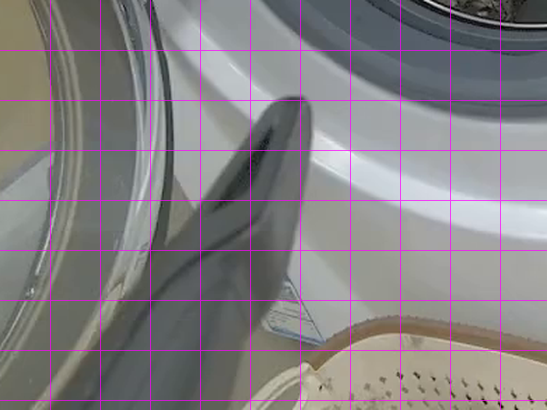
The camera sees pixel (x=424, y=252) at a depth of 49.3 cm.
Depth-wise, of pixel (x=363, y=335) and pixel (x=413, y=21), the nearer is pixel (x=413, y=21).
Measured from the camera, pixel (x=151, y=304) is 8.1 cm away.
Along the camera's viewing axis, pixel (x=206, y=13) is 48.0 cm out.
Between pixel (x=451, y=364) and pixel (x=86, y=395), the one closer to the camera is pixel (x=86, y=395).
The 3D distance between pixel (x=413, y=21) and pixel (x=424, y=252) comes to 16.4 cm.
